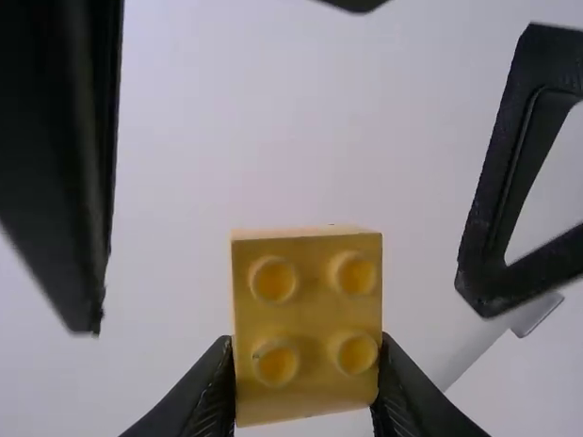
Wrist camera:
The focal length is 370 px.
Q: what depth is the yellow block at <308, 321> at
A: roughly 7.4 centimetres
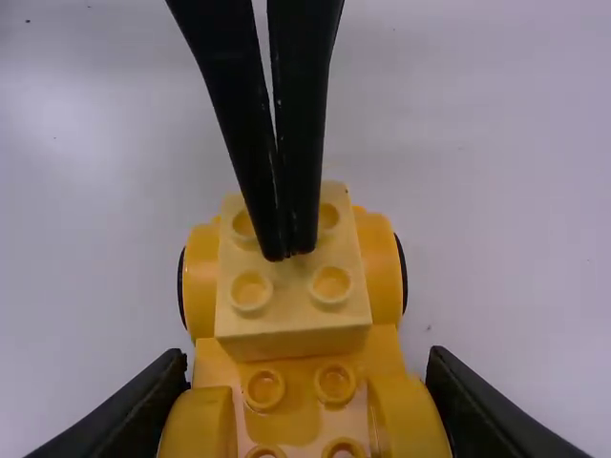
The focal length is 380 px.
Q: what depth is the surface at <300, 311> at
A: roughly 7.5 centimetres
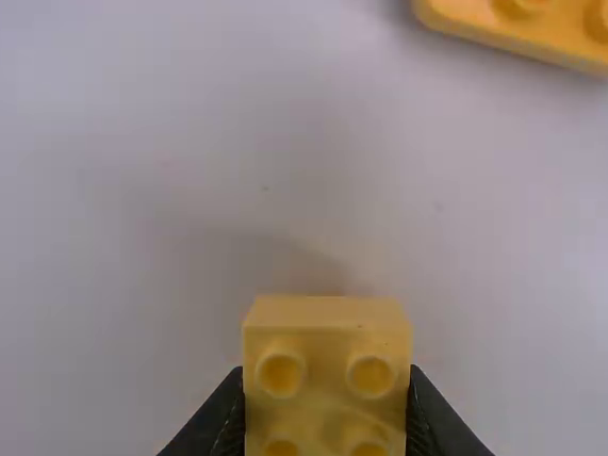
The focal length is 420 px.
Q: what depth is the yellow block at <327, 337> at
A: roughly 7.7 centimetres
